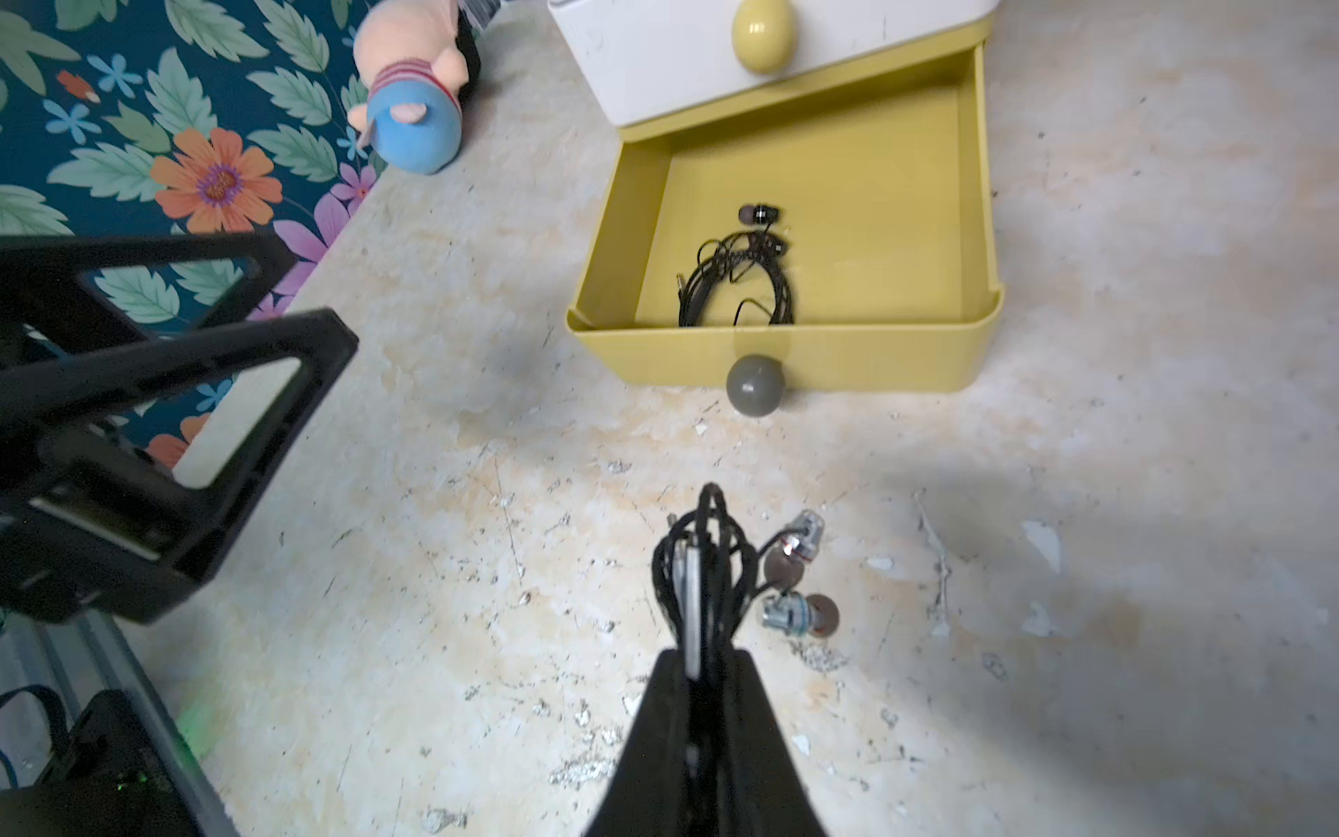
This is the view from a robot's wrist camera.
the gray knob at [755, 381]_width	2.7 centimeters
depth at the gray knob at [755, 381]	21.5 centimeters
